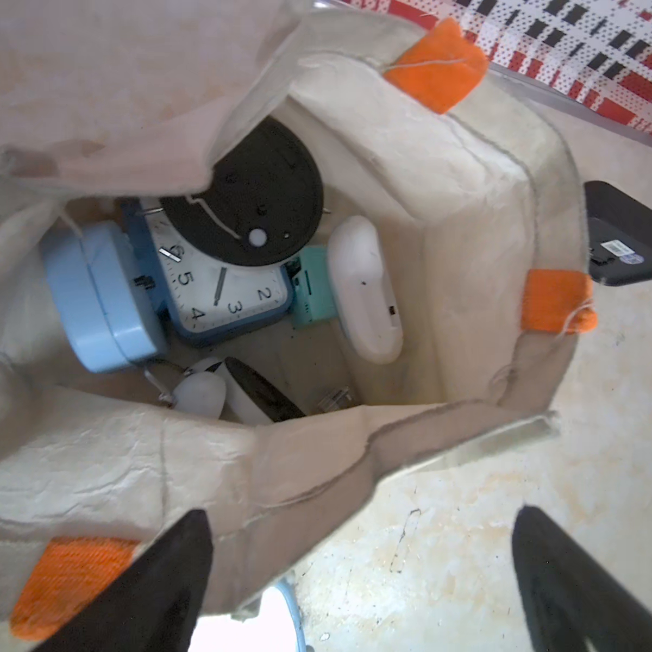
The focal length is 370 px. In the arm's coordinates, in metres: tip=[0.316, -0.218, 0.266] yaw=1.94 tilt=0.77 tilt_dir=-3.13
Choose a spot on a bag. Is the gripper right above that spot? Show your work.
Bag: at (456, 187)
Going straight down, the gripper lands at: (312, 487)
Error right in the image ≈ 0.094 m
Error up in the image ≈ 0.165 m
Image right, in the arm's axes = (cos(yaw), sin(yaw)) = (cos(1.94), sin(1.94)) = (-0.361, 0.933)
Image up, in the arm's axes = (-sin(yaw), cos(yaw)) = (-0.933, -0.361)
Move = error right × image right + error up × image up = 0.094 × (-0.361, 0.933) + 0.165 × (-0.933, -0.361) = (-0.188, 0.028) m
Target = tip + move = (0.316, -0.218) + (-0.188, 0.028) = (0.128, -0.190) m
Length of the move = √((-0.188)² + 0.028²) = 0.190 m
Lined up (within 0.02 m)? 0.190 ≥ 0.02, so no
